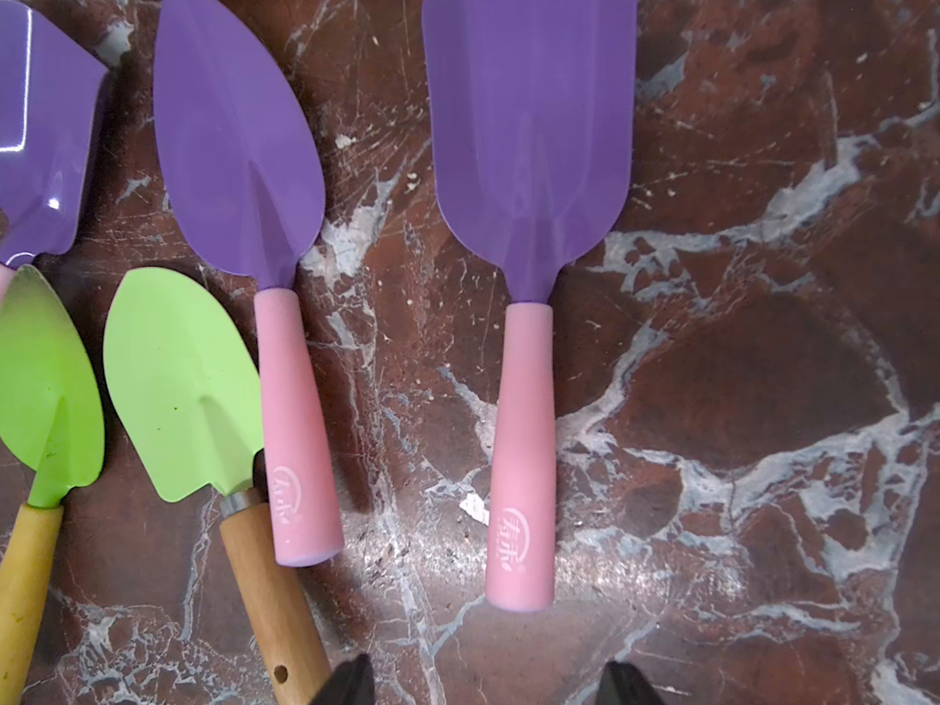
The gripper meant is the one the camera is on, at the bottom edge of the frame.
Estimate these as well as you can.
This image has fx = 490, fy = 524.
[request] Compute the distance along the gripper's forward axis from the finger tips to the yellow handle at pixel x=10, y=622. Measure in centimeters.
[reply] I'd say 10.6 cm.
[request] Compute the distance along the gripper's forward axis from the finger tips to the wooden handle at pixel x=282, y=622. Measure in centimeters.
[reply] I'd say 8.0 cm.
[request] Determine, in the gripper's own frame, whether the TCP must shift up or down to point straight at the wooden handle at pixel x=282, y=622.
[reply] It's down in the gripper's frame.
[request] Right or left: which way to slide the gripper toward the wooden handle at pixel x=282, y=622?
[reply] Going by the photo, left.
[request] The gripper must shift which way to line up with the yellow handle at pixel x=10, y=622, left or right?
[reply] Going by the photo, left.
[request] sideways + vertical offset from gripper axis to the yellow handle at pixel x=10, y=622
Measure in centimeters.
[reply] You'd move 23.4 cm left and 11.1 cm down.
